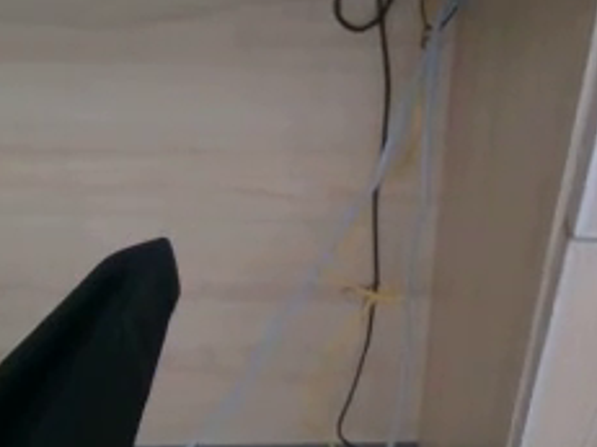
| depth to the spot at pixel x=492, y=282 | 596mm |
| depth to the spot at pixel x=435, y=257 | 981mm |
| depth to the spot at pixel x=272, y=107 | 949mm |
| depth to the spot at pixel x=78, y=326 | 114mm |
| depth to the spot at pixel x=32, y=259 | 1101mm |
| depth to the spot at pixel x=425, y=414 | 1104mm |
